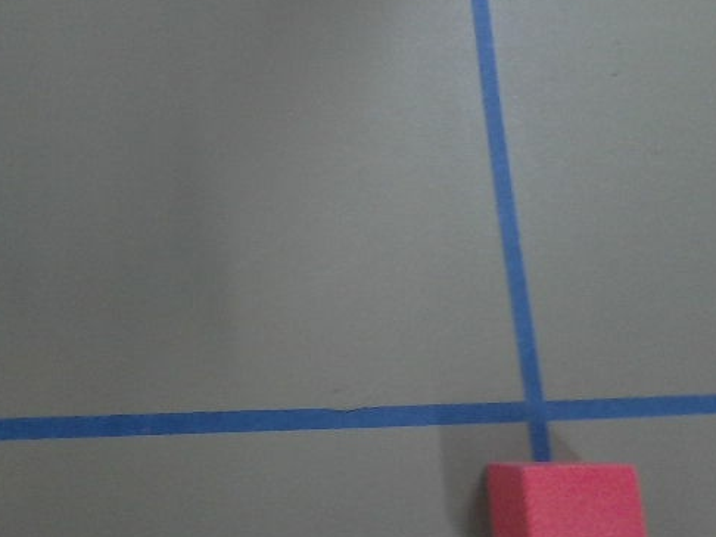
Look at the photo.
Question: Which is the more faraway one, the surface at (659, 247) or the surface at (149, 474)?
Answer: the surface at (659, 247)

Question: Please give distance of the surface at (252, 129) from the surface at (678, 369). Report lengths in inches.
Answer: around 10 in

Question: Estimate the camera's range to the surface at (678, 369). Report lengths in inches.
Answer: around 14 in

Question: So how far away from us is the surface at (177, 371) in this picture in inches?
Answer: around 13 in

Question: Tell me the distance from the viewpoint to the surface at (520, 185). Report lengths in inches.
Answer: around 15 in

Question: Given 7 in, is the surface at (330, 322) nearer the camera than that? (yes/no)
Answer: no

